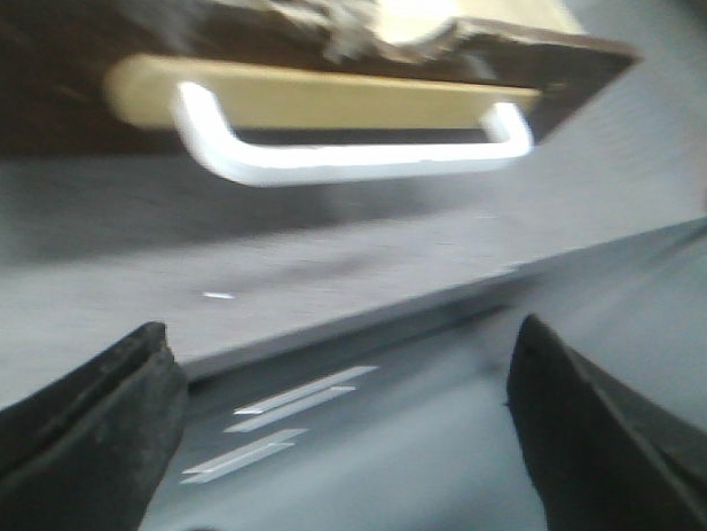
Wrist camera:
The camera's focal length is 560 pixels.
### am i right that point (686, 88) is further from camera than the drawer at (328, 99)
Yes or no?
Yes.

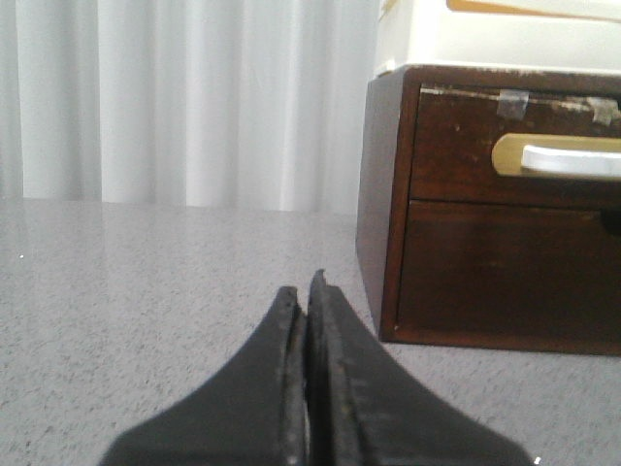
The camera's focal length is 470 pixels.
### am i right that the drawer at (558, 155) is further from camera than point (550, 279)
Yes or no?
No.

